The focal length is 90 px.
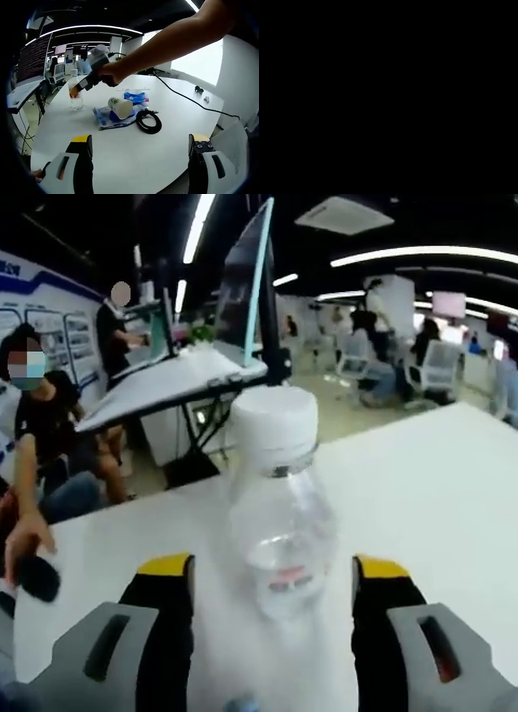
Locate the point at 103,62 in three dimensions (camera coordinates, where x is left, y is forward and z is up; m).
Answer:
(0.108, 0.236, 0.117)

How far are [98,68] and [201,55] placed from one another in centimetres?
280.3

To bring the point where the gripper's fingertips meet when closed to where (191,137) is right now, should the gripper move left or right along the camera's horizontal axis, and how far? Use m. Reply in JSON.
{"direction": "right", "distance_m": 0.070}

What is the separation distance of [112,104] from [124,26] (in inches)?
193.41

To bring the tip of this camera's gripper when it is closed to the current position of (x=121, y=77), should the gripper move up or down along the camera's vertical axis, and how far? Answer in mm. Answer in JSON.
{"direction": "up", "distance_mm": 117}

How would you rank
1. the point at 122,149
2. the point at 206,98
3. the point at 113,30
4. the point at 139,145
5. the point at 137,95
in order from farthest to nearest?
the point at 113,30
the point at 206,98
the point at 137,95
the point at 139,145
the point at 122,149

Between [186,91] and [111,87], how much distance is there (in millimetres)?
814

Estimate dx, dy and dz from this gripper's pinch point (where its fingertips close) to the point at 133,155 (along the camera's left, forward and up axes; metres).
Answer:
(0.009, 0.069, -0.100)

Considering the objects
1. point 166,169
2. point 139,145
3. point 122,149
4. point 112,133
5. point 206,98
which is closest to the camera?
point 166,169

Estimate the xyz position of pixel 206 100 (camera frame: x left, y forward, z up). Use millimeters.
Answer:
(-756, 714, -9)

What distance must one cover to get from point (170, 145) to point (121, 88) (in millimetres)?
512

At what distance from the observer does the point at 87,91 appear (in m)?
0.501

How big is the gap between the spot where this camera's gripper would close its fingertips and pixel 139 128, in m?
0.178

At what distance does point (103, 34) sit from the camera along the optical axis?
413.5cm

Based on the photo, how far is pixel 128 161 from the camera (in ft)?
0.575

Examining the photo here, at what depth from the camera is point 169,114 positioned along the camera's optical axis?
1.325 ft

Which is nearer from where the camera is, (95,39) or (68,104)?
(68,104)

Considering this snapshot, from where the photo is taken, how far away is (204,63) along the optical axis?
173.8 cm

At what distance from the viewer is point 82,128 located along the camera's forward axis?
0.778ft

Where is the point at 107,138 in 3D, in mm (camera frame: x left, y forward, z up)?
(92, 231, -119)

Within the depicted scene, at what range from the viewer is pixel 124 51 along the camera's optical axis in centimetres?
581.0

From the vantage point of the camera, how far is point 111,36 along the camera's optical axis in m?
4.574

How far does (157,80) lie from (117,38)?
5.681m

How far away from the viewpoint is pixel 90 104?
372 mm

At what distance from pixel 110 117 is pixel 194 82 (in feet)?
8.595

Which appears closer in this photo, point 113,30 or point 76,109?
point 76,109

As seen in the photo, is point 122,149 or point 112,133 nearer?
point 122,149
